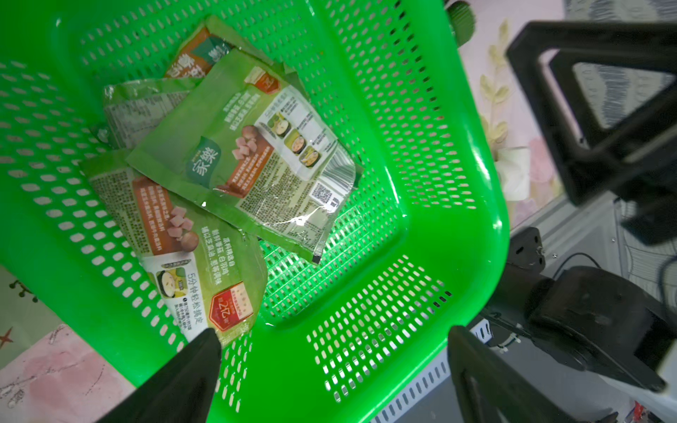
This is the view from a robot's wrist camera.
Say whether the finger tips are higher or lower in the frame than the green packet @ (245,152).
lower
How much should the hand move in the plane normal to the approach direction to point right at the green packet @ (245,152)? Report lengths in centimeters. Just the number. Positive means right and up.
[-6.4, +4.3]
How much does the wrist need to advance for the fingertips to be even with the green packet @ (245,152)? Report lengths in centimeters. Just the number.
10.8
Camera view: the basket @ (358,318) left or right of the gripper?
right
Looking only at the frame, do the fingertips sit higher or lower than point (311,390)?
higher
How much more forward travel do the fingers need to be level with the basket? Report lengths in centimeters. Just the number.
9.9
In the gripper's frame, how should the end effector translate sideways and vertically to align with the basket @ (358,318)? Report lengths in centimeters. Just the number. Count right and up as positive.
[+2.4, -10.9]
